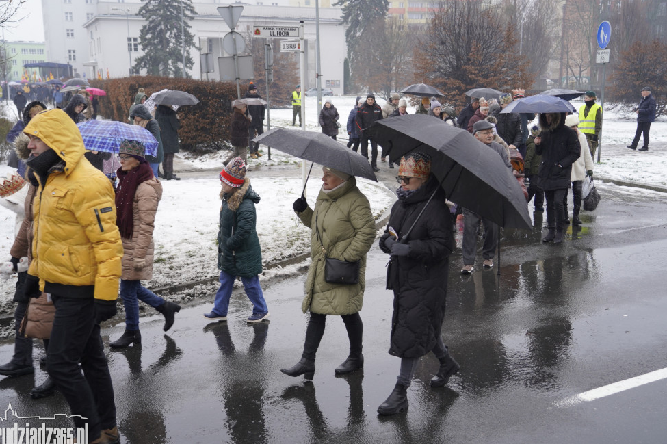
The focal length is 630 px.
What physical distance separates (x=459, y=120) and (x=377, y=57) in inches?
1832

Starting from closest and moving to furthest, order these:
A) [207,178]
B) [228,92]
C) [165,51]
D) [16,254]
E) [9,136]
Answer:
[16,254]
[9,136]
[207,178]
[228,92]
[165,51]

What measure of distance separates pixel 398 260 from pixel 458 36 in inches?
923

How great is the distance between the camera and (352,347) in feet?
17.8

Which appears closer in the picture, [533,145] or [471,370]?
[471,370]

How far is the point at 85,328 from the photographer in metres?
4.06

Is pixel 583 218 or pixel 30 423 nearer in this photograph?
pixel 30 423

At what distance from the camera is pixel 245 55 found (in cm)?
1513

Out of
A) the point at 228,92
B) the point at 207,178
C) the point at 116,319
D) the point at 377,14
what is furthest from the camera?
the point at 377,14

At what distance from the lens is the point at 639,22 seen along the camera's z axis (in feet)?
146

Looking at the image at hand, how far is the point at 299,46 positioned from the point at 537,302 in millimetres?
7053

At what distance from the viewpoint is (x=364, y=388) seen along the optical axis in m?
5.14

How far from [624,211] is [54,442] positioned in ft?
35.4

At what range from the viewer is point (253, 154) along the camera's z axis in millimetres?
18228

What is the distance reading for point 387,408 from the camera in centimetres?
468

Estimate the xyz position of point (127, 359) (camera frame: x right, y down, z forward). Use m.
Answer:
(-1.89, 1.26, 5.79)

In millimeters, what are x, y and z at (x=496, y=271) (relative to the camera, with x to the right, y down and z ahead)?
(2160, 663, 8434)

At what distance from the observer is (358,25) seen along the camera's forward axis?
7363cm

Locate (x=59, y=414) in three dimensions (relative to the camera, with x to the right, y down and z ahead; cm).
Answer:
(-206, 145, 476)

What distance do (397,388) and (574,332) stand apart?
95.6 inches

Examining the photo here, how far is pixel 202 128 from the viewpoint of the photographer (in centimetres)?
1792

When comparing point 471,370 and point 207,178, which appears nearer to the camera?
point 471,370

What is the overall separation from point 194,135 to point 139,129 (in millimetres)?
11959
